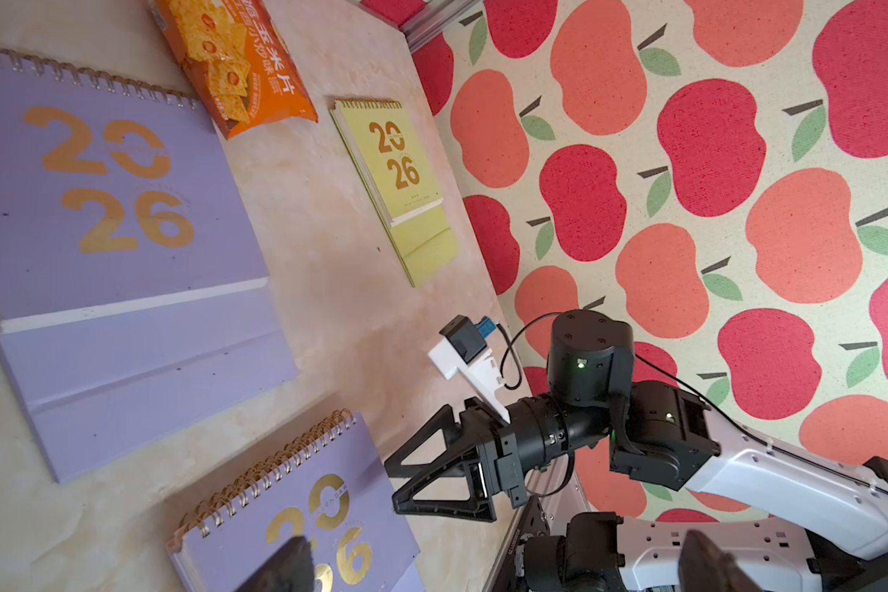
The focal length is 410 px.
To widen the gap between the lavender calendar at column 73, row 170 and the orange snack packet at column 207, row 5 by moving only the lavender calendar, should it be shoved right or left in the image? Answer: Left
From the camera's view, which of the two is not the leftmost: the orange snack packet at column 207, row 5 or the lavender calendar? Answer: The orange snack packet
Trimming the picture strip by strip from its top, does the orange snack packet at column 207, row 5 survive longer than the lavender calendar? Answer: No
